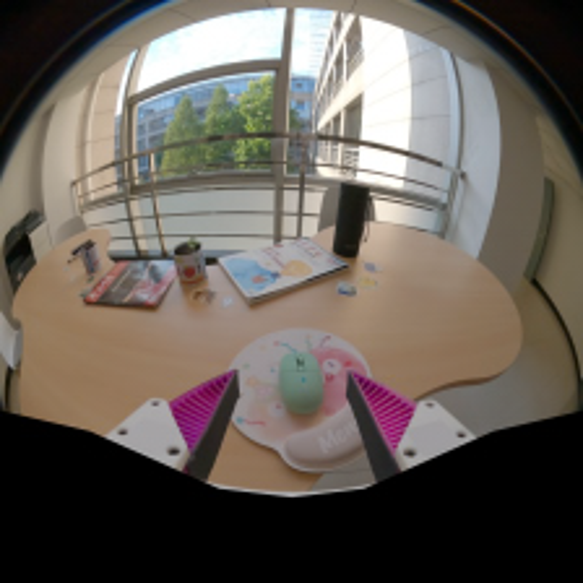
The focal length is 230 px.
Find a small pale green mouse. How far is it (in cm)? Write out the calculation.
Position in the image: (300, 376)
Endpoints: (279, 382), (321, 382)
Apparent span = 321 - 279 = 42 px
Actual span: about 5.5 cm
Distance from the camera = focal length * actual span / apparent span = 230 * 5.5 / 42 = 30.1 cm
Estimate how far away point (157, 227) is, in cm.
184.6
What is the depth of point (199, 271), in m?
0.487
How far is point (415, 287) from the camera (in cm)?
53.5
